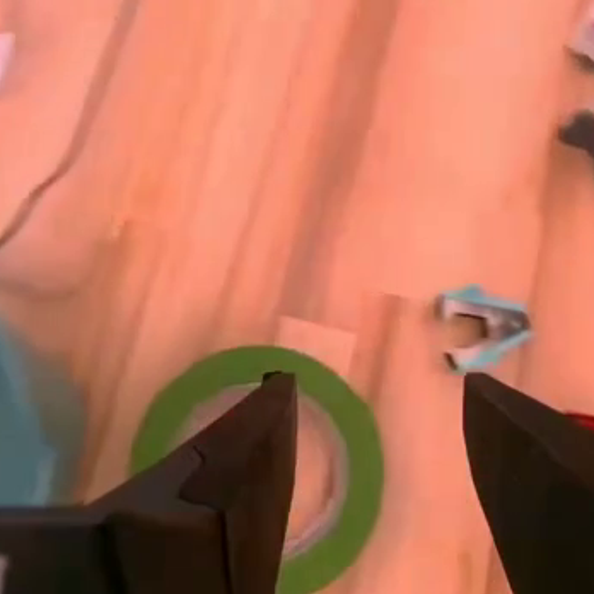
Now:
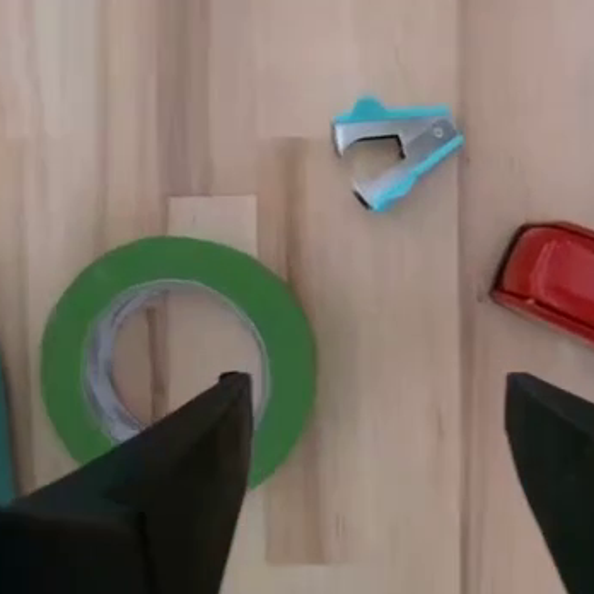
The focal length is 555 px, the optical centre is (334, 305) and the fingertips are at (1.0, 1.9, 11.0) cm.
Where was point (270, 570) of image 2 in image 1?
out of view
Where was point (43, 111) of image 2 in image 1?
[193, 216]
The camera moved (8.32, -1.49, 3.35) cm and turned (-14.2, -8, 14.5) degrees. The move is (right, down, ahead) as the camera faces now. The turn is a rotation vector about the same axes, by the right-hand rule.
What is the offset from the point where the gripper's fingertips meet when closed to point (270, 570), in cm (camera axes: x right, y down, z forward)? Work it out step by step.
In image 1: out of view, so can't triangulate
Estimated depth ~ 26.4 cm
Right of the camera = (x - centre x) * depth / focal length = (270 - 334) * 26.4 / 555 = -3.0 cm
Down from the camera = (y - centre y) * depth / focal length = (570 - 305) * 26.4 / 555 = 12.6 cm
Offset = (right, down, depth) - fingertips = (-3.0, 12.6, 26.4) - (1.0, 1.9, 11.0) = (-4.0, 10.7, 15.4) cm
Between the fingers? no
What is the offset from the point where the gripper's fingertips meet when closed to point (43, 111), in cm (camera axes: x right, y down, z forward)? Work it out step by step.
In image 1: (193, 216)
Lens distortion: small
Corrected for the turn = (193, 216) rotated by (14.2, 8, -14.5) degrees = (230, 103)
Shift in x = 230 - 43 = 187 px
Pixels from centre = 230 - 334 = -104 px
Depth = (focal length * move right - pixels from centre * move ahead) / shift = (555 * 8.32 - (-104) * 3.35) / 187 = (4617.6 - (-348.4)) / 187 = 4966 / 187 = 26.6 cm
Right of the camera ~ -14.1 cm
Down from the camera ~ -9.4 cm
Offset = (right, down, depth) - fingertips = (-14.1, -9.4, 26.6) - (1.0, 1.9, 11.0) = (-15.1, -11.3, 15.6) cm
Between the fingers? no
